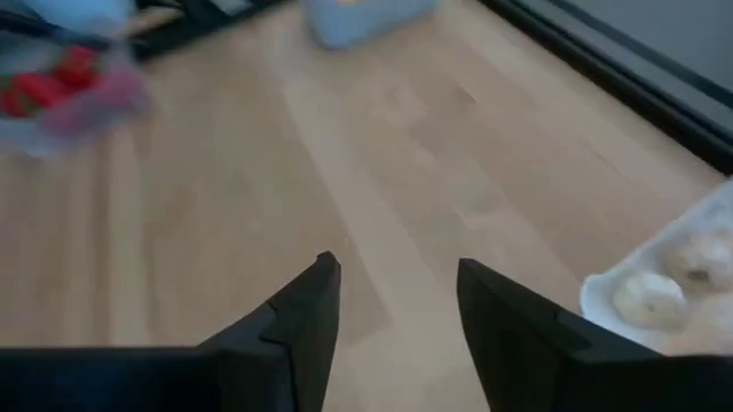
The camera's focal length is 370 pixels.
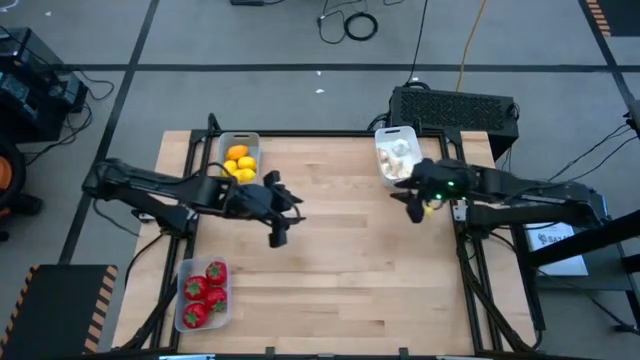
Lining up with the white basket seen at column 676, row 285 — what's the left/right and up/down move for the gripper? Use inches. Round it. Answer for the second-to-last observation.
right: 7, then down: 3
